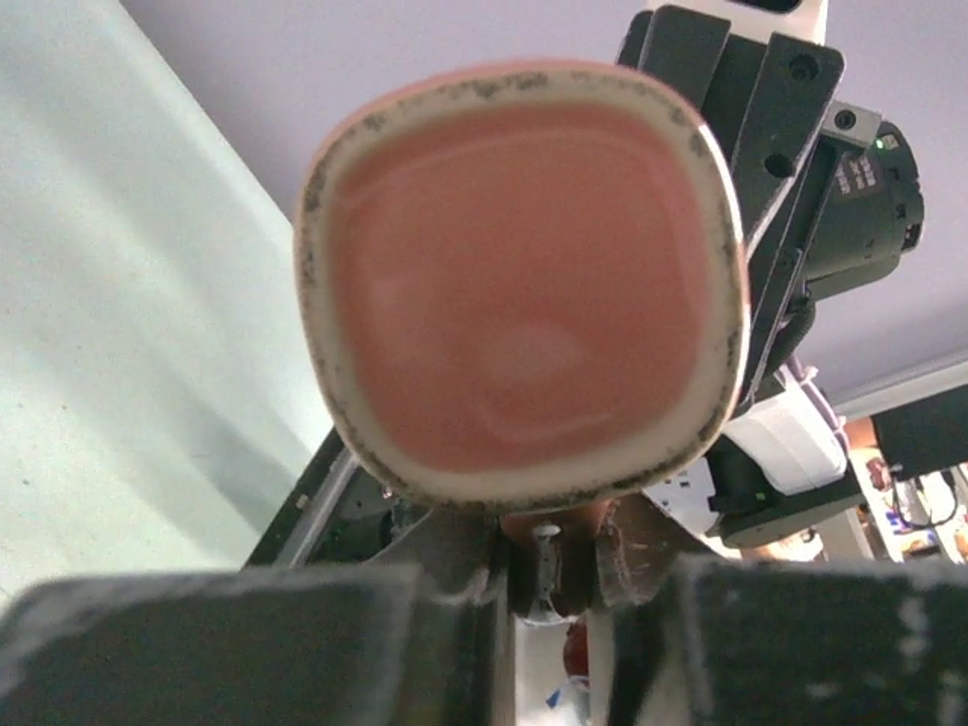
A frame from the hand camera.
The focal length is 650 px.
1. I'd like to know the width of the salmon-pink cup. Report lengths in centimeters. Reply in plain English.
The salmon-pink cup is approximately 5.4 cm in width.
